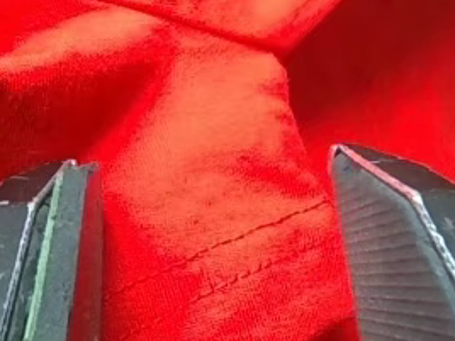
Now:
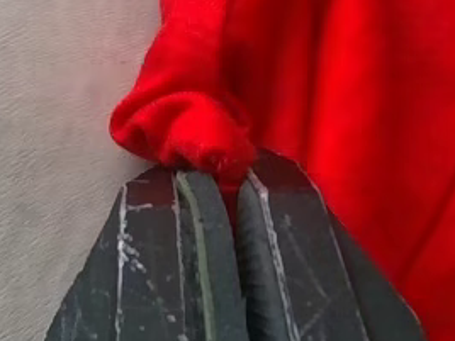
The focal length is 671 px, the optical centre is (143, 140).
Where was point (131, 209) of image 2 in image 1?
on the gripper
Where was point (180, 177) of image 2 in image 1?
on the gripper
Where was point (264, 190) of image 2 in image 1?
on the gripper
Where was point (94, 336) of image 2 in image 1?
on the gripper
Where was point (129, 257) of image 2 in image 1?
on the gripper
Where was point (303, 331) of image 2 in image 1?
on the gripper
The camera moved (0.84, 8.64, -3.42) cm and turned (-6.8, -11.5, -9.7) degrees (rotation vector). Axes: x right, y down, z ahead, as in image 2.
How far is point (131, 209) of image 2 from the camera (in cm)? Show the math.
Match in image 1: it moves with the camera, so can't triangulate
Depth ≈ 7.5 cm
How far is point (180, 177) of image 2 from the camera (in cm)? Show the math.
Match in image 1: it moves with the camera, so can't triangulate
Depth ≈ 8.4 cm
